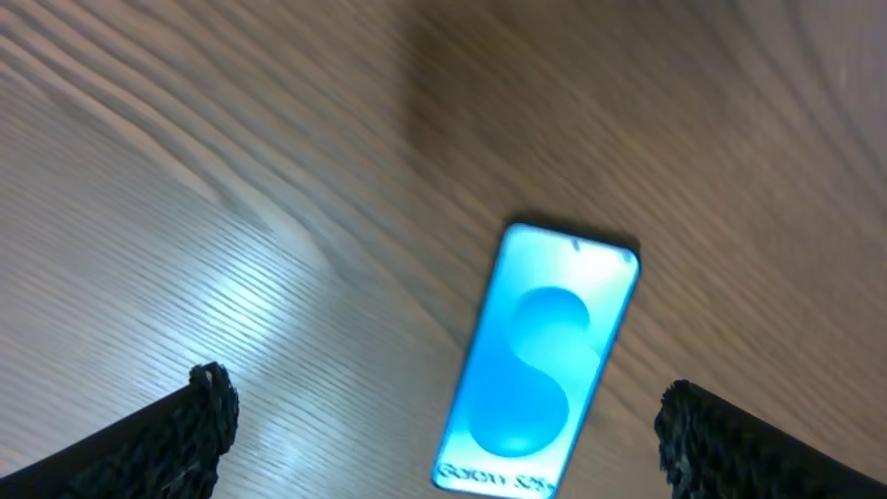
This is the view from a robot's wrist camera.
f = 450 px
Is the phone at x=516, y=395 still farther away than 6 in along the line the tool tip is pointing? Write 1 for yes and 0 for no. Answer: 0
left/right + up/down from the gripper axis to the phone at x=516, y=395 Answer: right by 3.7 cm, down by 10.1 cm
